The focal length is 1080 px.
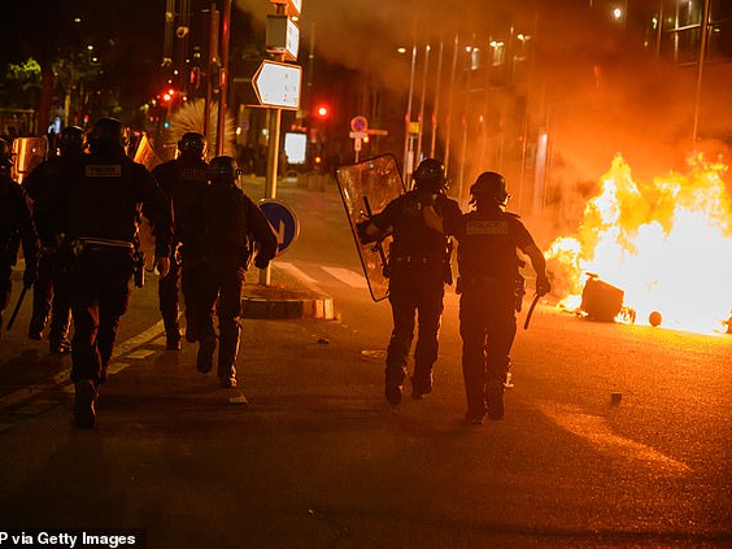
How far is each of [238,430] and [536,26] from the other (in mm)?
19652

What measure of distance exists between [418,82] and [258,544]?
3691cm

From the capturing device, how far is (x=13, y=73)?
53.5m

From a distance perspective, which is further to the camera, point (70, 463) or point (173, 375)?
point (173, 375)

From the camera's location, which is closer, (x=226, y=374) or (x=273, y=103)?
(x=226, y=374)

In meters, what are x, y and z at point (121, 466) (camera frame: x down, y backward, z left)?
(0.93, -5.23, 1.19)

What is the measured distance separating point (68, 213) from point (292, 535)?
9.11ft

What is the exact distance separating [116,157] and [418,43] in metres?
23.3

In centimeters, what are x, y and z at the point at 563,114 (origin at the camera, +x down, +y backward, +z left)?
(-354, -2388, -439)

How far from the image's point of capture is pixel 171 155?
17422 mm

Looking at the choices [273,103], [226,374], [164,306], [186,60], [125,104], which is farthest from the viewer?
[125,104]

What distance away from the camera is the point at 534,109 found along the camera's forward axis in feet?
91.1

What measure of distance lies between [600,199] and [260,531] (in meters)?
12.9

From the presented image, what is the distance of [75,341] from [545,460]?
8.94ft

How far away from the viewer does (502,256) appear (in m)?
6.95

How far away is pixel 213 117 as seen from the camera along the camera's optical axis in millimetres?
19109

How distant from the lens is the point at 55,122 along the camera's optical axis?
63719mm

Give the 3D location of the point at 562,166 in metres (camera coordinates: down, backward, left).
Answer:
(-2.51, -25.09, -4.58)

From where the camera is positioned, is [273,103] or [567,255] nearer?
[273,103]

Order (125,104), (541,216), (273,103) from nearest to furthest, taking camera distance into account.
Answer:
(273,103)
(541,216)
(125,104)

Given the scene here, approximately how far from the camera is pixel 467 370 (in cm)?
692

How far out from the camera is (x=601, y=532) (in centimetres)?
469

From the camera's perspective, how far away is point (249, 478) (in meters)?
5.19
